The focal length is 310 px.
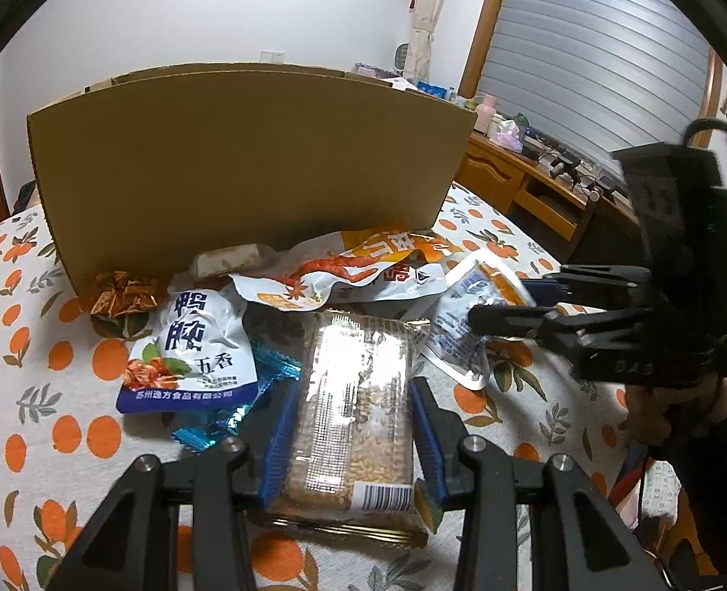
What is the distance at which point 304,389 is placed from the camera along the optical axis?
10.6 cm

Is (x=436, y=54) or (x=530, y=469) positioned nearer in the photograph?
(x=530, y=469)

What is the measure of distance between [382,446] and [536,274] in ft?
0.895

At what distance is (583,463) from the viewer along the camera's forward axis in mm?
132

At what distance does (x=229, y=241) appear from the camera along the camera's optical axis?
0.582ft

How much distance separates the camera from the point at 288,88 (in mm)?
126

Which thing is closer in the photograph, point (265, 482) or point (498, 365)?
point (265, 482)

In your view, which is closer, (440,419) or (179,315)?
(440,419)

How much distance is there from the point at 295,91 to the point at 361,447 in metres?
0.164

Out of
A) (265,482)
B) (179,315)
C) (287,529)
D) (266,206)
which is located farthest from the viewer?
(266,206)

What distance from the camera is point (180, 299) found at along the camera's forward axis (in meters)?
0.133

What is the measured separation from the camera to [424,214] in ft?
0.871

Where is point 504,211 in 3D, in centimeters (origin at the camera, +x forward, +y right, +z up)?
(125.2, 64.4, 38.6)

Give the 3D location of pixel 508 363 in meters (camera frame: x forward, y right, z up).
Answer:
(0.182, 0.096, -0.044)

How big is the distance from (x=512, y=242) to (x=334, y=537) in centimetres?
33.9

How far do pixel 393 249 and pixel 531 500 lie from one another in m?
0.166

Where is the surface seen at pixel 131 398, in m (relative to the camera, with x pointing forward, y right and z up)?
(0.094, -0.097, -0.042)

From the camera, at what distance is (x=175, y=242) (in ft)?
0.505

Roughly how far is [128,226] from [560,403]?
0.287 meters

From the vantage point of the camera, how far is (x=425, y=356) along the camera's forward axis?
0.169 metres

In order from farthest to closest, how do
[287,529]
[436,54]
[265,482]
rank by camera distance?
[436,54] → [287,529] → [265,482]

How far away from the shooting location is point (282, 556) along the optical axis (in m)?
0.079

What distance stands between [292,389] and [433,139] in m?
0.197
